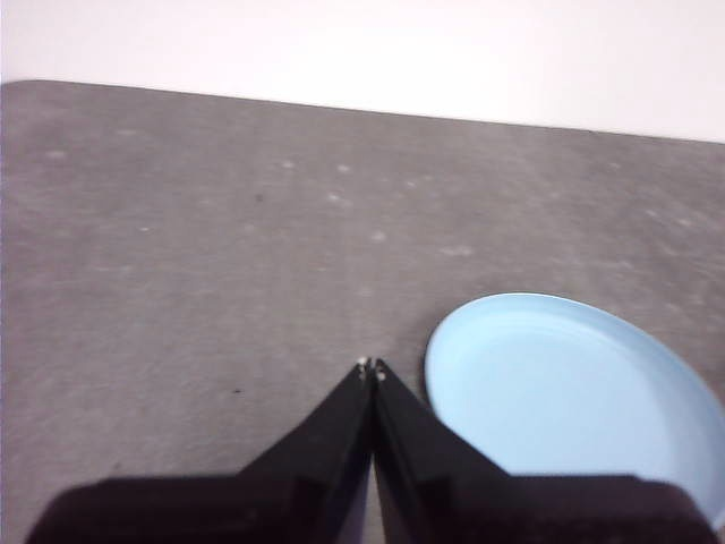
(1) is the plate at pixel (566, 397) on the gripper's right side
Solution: yes
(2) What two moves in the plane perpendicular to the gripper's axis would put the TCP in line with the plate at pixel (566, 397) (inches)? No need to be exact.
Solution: 5 in to the right and 6 in down
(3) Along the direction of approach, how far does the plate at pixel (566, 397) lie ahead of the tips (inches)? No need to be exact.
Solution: 8 in
